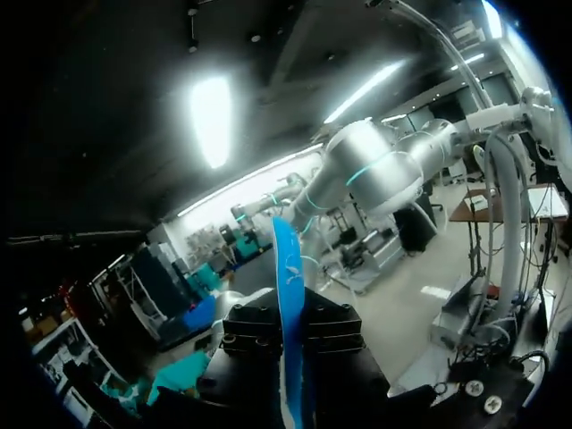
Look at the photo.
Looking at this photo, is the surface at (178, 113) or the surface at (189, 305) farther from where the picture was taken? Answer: The surface at (178, 113).
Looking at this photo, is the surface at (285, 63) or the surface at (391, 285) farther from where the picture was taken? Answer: The surface at (285, 63).
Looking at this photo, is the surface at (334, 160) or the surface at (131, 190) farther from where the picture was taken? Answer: The surface at (131, 190).
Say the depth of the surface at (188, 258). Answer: Approx. 5.61 meters.
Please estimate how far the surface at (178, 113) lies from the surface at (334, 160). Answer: Approx. 2.93 meters.
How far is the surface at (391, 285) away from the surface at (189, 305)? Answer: Approx. 1.94 meters.
